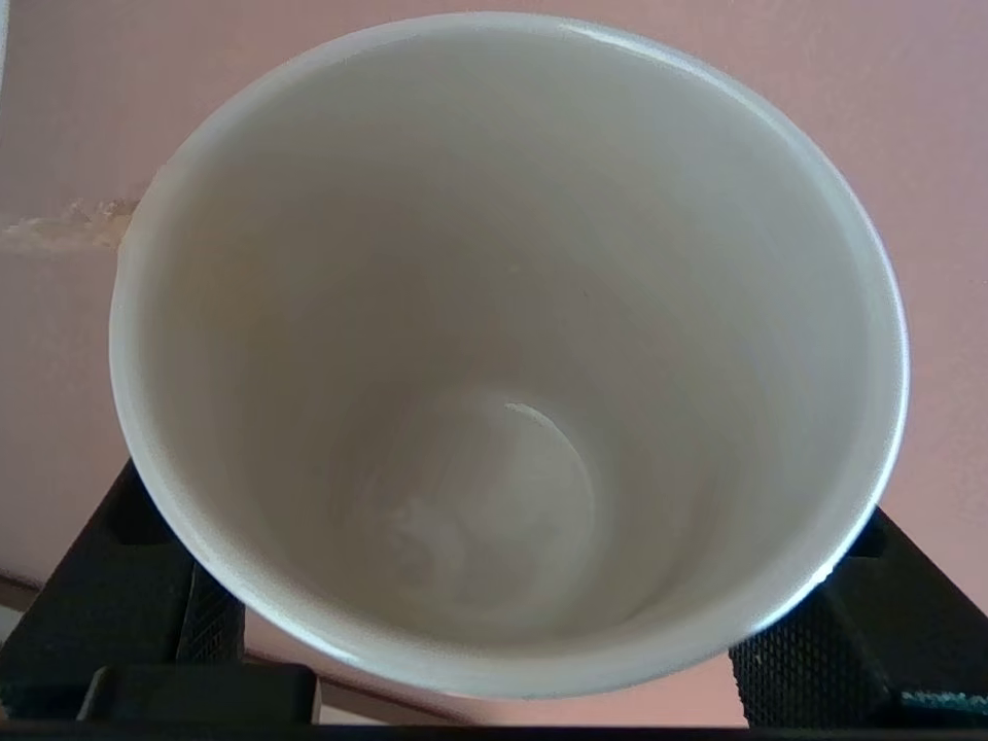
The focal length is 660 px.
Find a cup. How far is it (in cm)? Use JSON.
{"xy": [504, 340], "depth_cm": 12.6}
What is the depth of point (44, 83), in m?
0.260
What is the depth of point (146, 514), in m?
0.080
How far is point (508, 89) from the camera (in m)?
0.081
